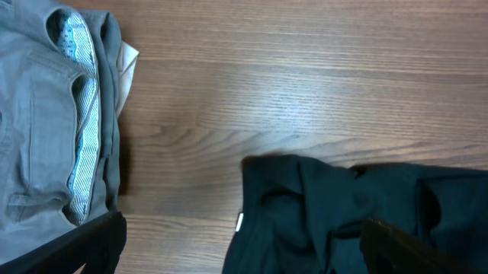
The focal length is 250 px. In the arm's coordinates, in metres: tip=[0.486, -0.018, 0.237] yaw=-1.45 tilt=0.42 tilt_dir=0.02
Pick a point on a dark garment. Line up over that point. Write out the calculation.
Dark garment: at (310, 199)
Where the gripper would land: (234, 155)
Offset right in the picture ≈ 0.088 m
Offset up in the picture ≈ -0.044 m
Picture right, in the arm's axes = (cos(yaw), sin(yaw)) = (cos(-1.45), sin(-1.45)) = (0.121, -0.993)
Picture up, in the arm's axes = (-sin(yaw), cos(yaw)) = (0.993, 0.121)
Move = offset right * picture right + offset up * picture up = 0.088 * (0.121, -0.993) + (-0.044) * (0.993, 0.121) = (-0.033, -0.093) m
Goal = tip + move = (0.486, -0.018) + (-0.033, -0.093) = (0.453, -0.111) m
Length of the move = sqrt((-0.033)^2 + (-0.093)^2) = 0.099 m
Already lined up (within 0.02 m)? 0.099 >= 0.02, so no
